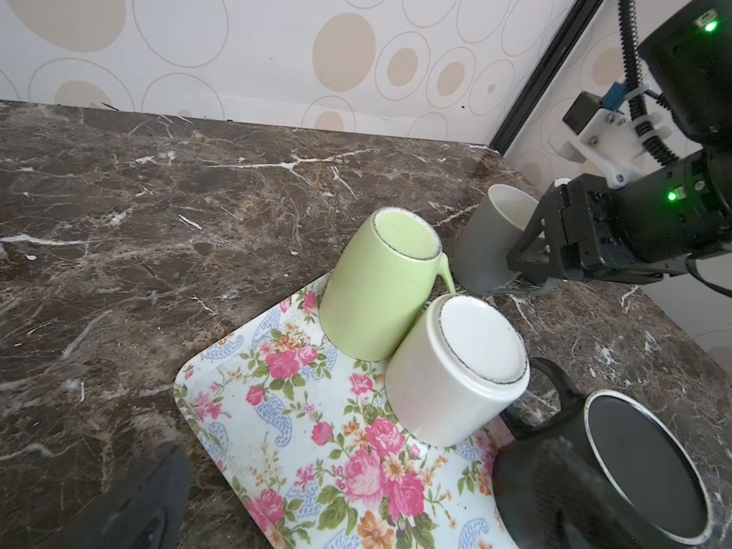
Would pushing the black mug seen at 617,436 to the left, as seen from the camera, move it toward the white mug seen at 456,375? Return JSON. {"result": "yes"}
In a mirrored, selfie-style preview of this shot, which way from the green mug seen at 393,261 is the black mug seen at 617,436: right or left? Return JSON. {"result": "left"}
